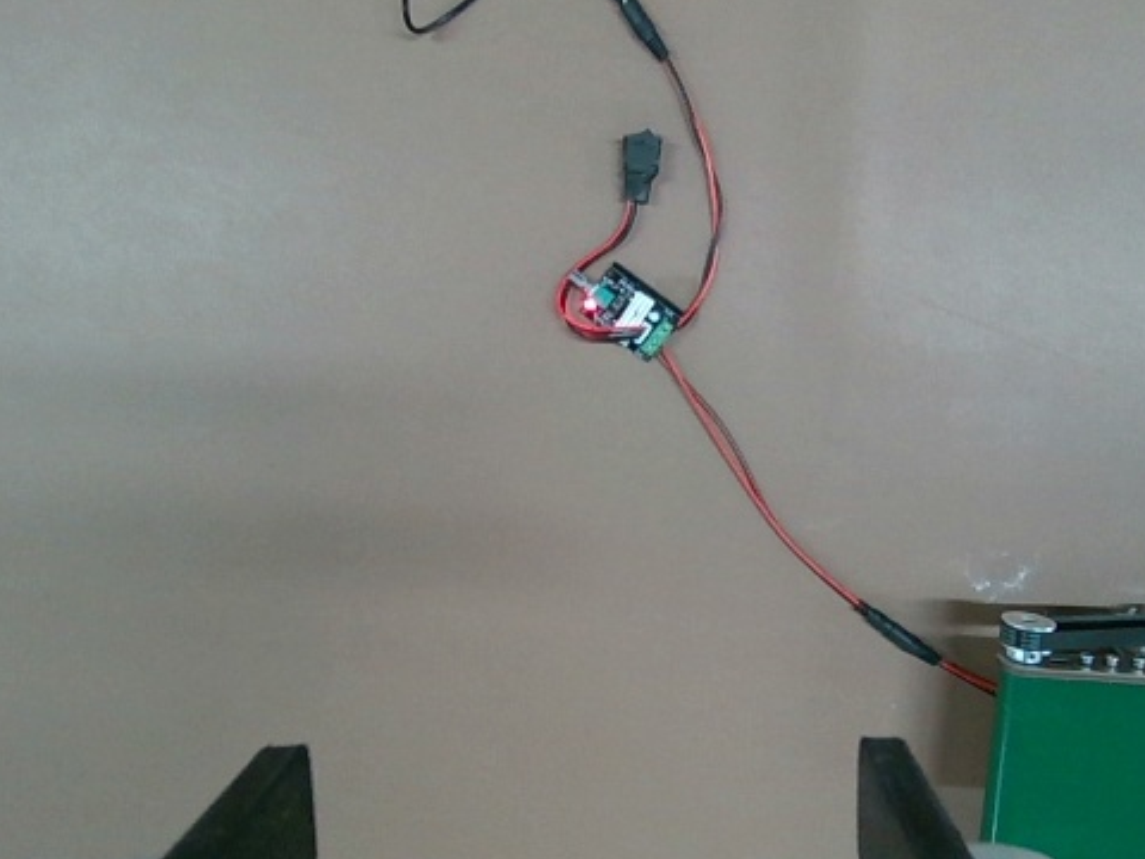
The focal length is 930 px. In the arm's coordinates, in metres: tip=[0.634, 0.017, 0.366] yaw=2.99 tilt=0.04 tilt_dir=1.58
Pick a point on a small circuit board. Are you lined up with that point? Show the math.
Small circuit board: at (619, 301)
Where the gripper would land: (628, 441)
Error right in the picture ~ -0.003 m
Error up in the picture ~ 0.080 m
Picture right, in the arm's axes = (cos(yaw), sin(yaw)) = (cos(2.99), sin(2.99)) = (-0.989, 0.151)
Picture up, in the arm's axes = (-sin(yaw), cos(yaw)) = (-0.151, -0.989)
Move = error right * picture right + error up * picture up = -0.003 * (-0.989, 0.151) + 0.080 * (-0.151, -0.989) = (-0.009, -0.080) m
New position = tip + move = (0.634, 0.017) + (-0.009, -0.080) = (0.625, -0.063) m
Distance to move = sqrt((-0.009)**2 + (-0.080)**2) = 0.081 m
Lined up (within 0.02 m)? 0.081 >= 0.02, so no
